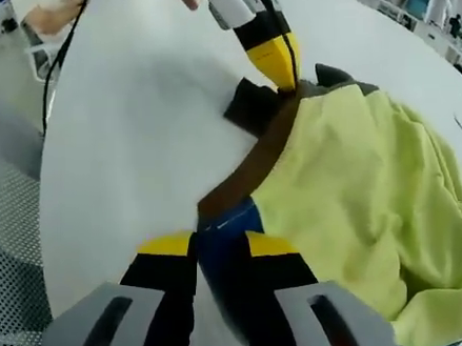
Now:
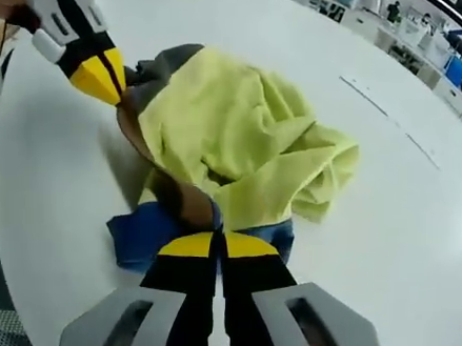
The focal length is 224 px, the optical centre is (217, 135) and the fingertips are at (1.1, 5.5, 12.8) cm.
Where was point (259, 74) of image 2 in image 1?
[426, 130]
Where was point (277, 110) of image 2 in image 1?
[447, 182]
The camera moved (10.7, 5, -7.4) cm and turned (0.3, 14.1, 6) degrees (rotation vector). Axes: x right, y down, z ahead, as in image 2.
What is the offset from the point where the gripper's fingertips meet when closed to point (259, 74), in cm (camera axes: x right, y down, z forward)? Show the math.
Same point in image 1: (426, 130)
Lens distortion: too large to triangulate
Depth by eye ≈ 27.8 cm
Right of the camera ≈ 5.4 cm
Down from the camera ≈ -8.0 cm
Offset = (right, down, depth) - fingertips = (5.4, -8.0, 27.8) - (1.1, 5.5, 12.8) = (4.3, -13.5, 15.0) cm
Would the fingertips close on that exact spot? no
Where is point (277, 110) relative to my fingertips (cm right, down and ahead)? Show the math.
Same point in image 1: (447, 182)
Lens distortion: too large to triangulate
Depth by eye ≈ 24.7 cm
Right of the camera ≈ 6.8 cm
Down from the camera ≈ -2.8 cm
Offset = (right, down, depth) - fingertips = (6.8, -2.8, 24.7) - (1.1, 5.5, 12.8) = (5.7, -8.3, 11.9) cm
Would the fingertips close on that exact spot? no
